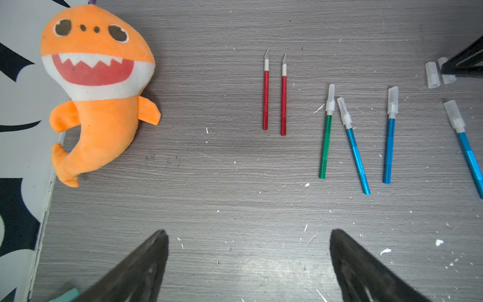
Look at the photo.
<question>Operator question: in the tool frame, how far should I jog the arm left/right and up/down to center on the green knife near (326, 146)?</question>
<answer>Move the gripper 12.3 centimetres to the right and 3.0 centimetres down.</answer>
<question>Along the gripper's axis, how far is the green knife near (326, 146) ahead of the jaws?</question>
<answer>Roughly 16.8 centimetres ahead of the tips.</answer>
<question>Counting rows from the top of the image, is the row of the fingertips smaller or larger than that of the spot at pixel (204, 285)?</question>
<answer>The row number is smaller for the fingertips.</answer>
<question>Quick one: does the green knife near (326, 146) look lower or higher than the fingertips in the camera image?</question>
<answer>The green knife near (326, 146) is higher in the camera image.</answer>
